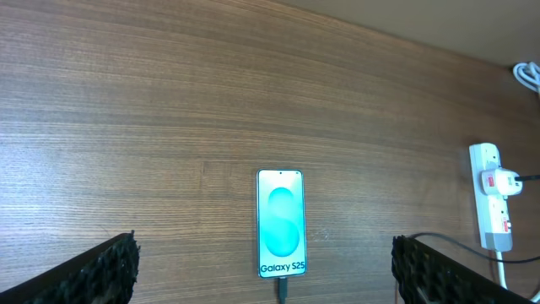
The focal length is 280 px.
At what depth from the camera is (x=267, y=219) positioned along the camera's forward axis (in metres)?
0.378

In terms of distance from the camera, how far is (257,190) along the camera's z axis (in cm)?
38.6

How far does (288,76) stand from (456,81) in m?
0.405

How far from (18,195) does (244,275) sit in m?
0.274

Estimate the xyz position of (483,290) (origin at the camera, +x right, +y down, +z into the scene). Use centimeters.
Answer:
(4.7, 3.1, 6.0)

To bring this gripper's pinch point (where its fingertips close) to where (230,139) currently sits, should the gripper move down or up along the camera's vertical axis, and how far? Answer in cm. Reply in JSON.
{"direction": "up", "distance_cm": 5.2}

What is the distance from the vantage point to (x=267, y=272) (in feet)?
1.190

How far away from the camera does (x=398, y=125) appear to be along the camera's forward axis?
1.660 ft

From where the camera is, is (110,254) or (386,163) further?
(386,163)

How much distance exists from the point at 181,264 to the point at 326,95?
336 mm

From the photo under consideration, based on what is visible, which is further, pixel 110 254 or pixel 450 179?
pixel 450 179

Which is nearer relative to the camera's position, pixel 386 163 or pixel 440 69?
pixel 386 163

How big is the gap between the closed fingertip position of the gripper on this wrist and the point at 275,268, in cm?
29.8

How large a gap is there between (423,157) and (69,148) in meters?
0.561

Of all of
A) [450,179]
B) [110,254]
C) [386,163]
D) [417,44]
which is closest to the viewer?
[110,254]

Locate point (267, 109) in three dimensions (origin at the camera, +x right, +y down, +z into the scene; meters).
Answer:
(-0.004, -0.067, 0.420)

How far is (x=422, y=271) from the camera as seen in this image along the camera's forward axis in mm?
82

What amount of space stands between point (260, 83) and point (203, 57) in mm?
91

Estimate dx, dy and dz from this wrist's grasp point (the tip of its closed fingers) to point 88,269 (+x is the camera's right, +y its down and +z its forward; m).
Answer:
(-0.047, -0.003, -0.025)

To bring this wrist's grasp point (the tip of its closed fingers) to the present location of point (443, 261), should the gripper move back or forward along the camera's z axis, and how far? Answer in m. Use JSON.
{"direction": "back", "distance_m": 0.022}

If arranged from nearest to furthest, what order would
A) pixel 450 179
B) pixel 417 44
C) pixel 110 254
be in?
pixel 110 254 → pixel 450 179 → pixel 417 44

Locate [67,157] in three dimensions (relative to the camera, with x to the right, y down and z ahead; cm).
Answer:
(-23.9, 0.5, 31.8)

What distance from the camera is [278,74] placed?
43.8cm

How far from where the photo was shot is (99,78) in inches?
13.65

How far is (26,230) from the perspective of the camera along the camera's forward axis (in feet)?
0.957

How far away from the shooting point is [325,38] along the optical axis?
19.17 inches

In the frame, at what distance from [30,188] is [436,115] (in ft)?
2.164
